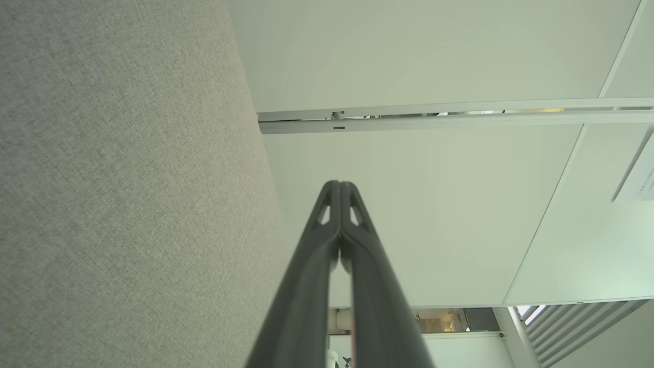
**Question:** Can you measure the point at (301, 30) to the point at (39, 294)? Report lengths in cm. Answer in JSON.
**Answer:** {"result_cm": 70.0}

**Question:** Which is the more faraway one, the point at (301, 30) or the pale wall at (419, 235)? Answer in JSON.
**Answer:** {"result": "pale wall at (419, 235)"}

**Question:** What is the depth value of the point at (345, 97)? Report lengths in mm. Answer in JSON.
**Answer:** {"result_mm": 770}

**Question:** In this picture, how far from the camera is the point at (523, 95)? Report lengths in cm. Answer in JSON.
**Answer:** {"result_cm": 71.0}

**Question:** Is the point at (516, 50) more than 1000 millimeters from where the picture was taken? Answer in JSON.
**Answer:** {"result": false}

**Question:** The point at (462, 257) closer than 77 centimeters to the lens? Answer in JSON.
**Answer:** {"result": false}

